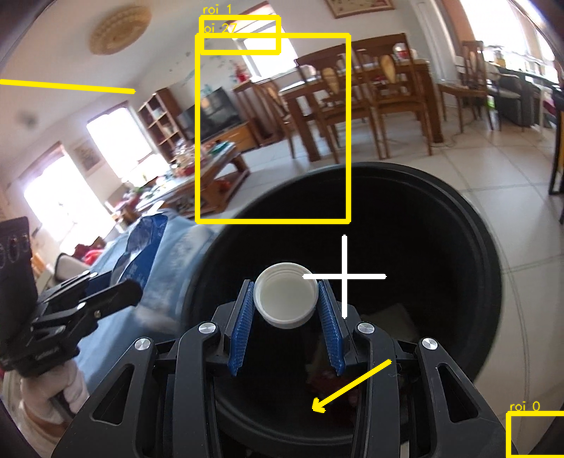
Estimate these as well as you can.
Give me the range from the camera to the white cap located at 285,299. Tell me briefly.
About 0.13 m.
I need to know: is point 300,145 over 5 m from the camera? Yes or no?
No.
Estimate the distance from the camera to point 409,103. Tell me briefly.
Around 1.32 m.
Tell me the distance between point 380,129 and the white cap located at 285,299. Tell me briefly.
approx 1.85 m
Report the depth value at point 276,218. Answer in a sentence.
Its depth is about 0.28 m.
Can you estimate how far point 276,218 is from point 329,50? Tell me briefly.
About 1.52 m, straight-line.
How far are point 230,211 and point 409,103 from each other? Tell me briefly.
roughly 1.89 m
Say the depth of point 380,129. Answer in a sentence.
The depth is 1.52 m.
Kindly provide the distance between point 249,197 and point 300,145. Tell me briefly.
About 1.05 m apart.
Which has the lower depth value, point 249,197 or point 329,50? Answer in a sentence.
It looks like point 329,50 is nearer.
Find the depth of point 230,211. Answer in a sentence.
I'd estimate 2.03 m.
